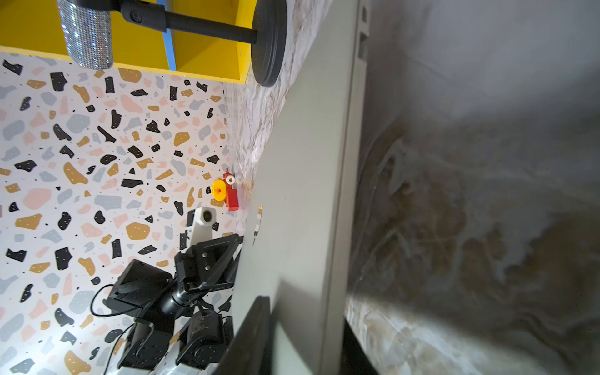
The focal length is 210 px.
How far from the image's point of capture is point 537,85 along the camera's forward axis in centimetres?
7.0

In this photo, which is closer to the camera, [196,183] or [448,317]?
[448,317]

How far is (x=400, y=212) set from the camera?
4.66 inches

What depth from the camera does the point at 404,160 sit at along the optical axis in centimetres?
11.4

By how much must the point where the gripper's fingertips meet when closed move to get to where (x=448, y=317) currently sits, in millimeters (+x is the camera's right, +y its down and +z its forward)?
(71, 7, 3)

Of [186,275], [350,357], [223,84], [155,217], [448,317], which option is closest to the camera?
[350,357]

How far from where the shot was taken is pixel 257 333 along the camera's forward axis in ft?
0.24

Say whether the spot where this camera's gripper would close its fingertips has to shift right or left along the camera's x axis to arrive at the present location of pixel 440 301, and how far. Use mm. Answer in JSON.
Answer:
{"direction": "right", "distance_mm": 69}

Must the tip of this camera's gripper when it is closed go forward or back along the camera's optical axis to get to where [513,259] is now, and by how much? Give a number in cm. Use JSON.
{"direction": "back", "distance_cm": 1.7}

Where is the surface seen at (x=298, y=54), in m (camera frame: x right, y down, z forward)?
(0.003, -0.132, 0.225)

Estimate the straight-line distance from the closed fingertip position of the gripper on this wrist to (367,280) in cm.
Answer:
7.2

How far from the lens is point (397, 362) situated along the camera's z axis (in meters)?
0.13

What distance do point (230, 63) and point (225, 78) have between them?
35 millimetres

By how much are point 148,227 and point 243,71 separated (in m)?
0.58

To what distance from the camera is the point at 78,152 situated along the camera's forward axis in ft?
2.13

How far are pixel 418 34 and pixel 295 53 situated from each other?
0.515 ft

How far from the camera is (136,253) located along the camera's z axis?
0.68m

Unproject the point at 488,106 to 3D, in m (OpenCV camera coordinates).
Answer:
(0.075, -0.029, 0.082)

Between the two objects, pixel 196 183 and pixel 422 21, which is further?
pixel 196 183

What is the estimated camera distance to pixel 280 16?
0.24 metres

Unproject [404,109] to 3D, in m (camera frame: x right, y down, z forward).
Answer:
(0.059, -0.038, 0.113)

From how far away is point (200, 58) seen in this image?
424mm

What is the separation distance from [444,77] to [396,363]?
150mm

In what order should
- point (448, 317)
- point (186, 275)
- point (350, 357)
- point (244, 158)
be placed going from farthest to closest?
point (244, 158)
point (186, 275)
point (448, 317)
point (350, 357)

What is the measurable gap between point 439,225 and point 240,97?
519 millimetres

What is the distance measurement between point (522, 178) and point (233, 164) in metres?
0.67

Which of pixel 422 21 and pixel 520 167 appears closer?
pixel 520 167
